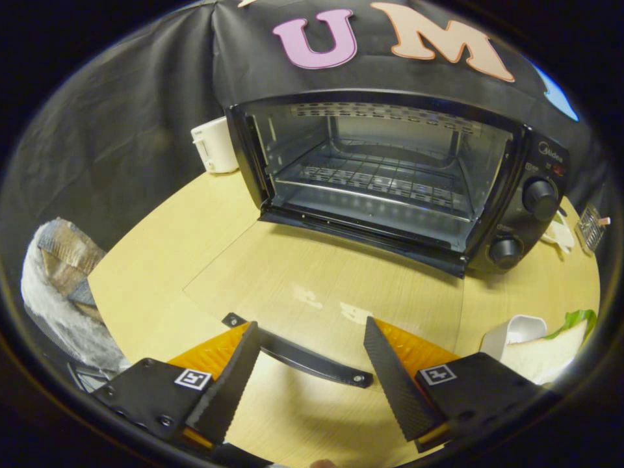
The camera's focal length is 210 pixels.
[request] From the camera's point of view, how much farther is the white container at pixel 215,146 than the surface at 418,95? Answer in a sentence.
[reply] Depth difference is 0.312 metres.
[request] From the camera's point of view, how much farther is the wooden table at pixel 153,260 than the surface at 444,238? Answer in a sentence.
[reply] Depth difference is 0.088 metres.
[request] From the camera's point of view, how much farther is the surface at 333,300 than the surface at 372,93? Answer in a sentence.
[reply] Depth difference is 0.087 metres.
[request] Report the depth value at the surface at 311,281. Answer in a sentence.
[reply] The surface at 311,281 sits about 0.222 metres away.
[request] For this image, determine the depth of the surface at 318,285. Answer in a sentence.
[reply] The depth is 0.217 metres.
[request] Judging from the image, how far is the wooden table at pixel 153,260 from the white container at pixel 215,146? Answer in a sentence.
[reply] It's about 0.309 metres.
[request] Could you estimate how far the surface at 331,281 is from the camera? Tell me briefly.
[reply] About 0.218 metres from the camera.
